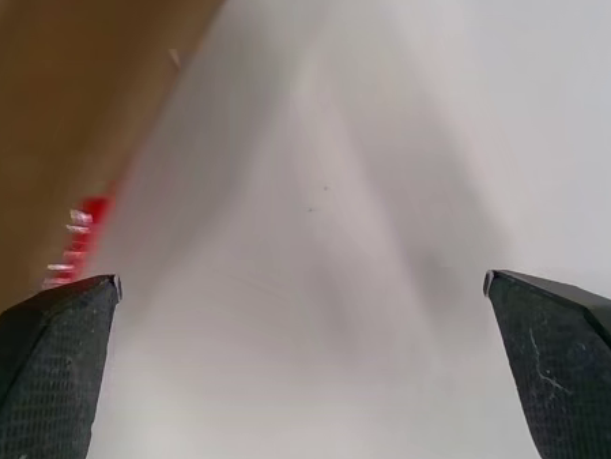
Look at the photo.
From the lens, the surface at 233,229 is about 13.8 centimetres away.
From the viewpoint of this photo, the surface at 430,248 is 12.9 centimetres away.
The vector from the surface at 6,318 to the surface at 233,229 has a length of 7.1 centimetres.
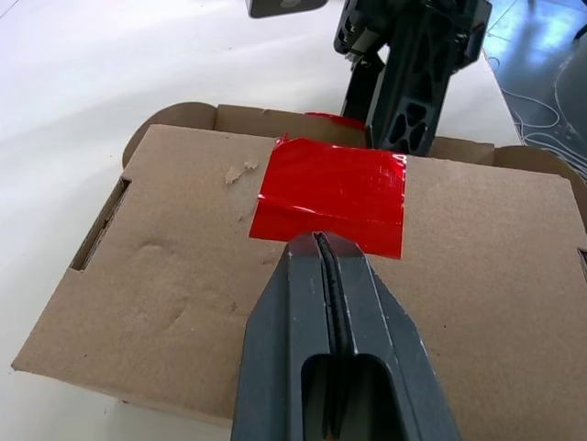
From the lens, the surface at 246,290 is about 9.8 centimetres away.
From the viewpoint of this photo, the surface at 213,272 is 10.2 centimetres away.
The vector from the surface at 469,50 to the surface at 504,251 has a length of 9.4 centimetres.
